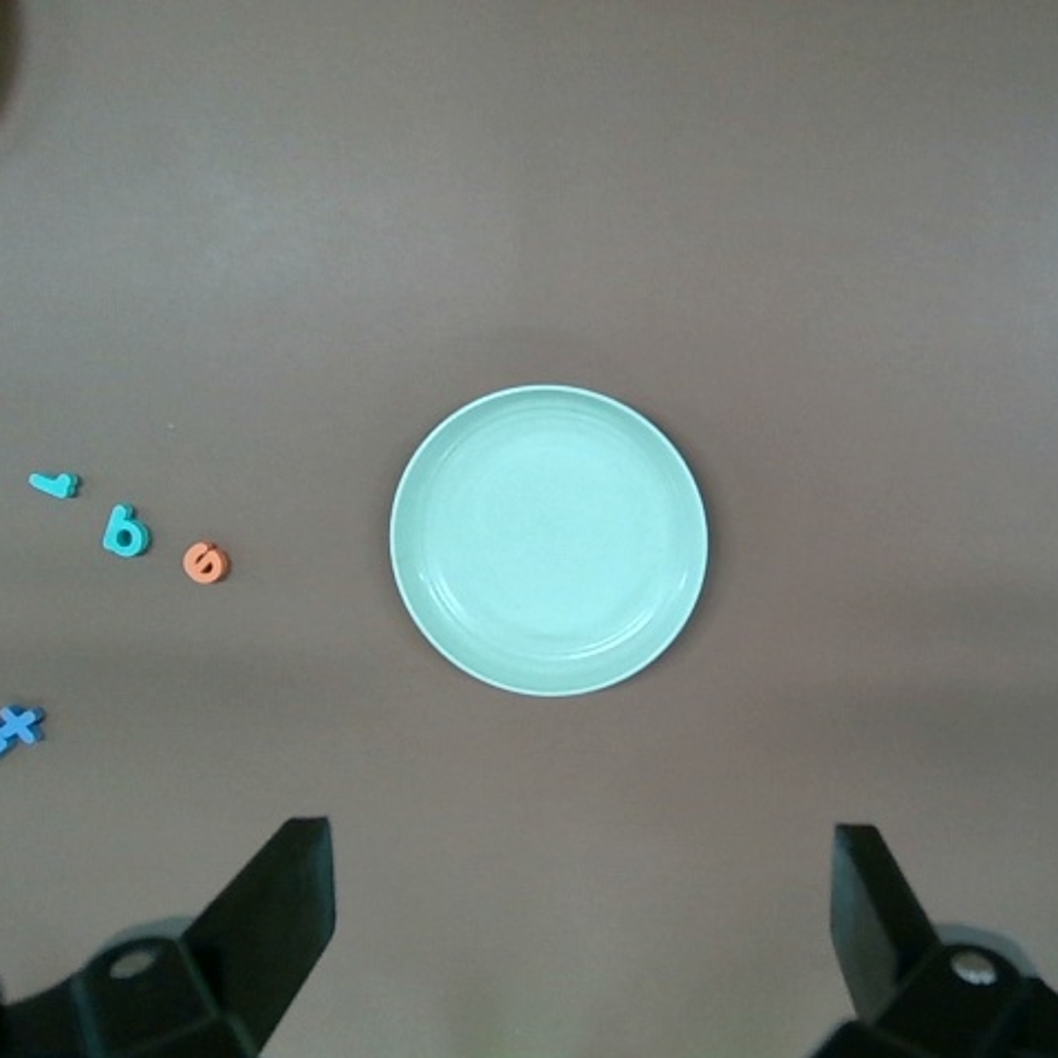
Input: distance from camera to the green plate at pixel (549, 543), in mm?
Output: ~553 mm.
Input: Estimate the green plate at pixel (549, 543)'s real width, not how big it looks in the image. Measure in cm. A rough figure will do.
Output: ~20 cm.
